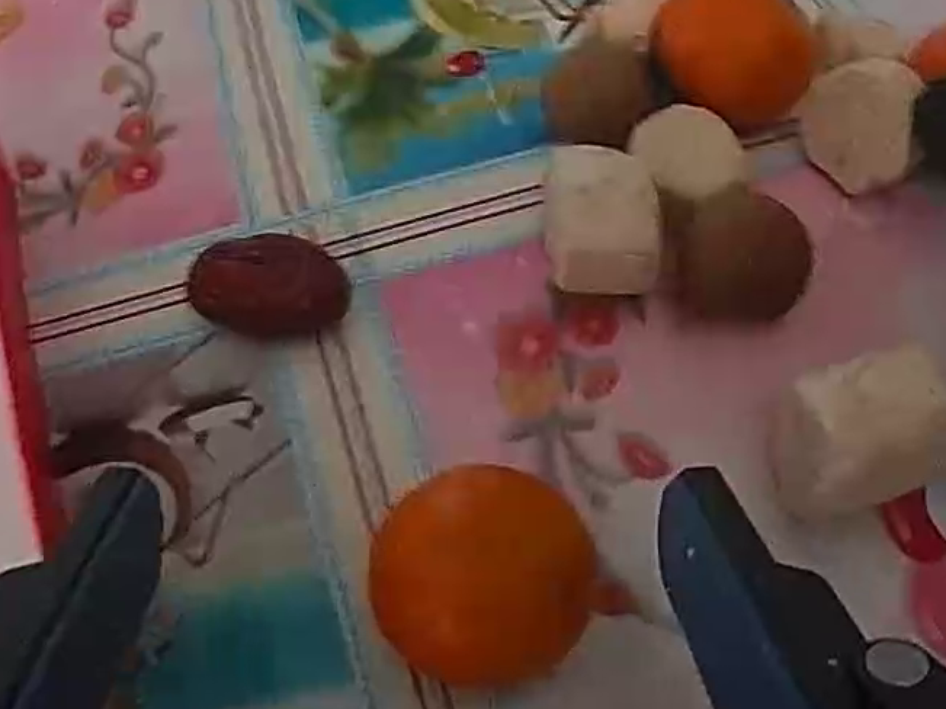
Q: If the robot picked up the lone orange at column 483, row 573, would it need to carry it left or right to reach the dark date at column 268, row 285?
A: left
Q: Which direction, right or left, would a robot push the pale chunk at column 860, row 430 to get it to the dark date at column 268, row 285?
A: left
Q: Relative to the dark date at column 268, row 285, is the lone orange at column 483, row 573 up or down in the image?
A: down
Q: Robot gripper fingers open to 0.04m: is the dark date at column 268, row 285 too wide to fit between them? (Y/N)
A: N
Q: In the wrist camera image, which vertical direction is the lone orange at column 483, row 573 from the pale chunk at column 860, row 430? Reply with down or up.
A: down
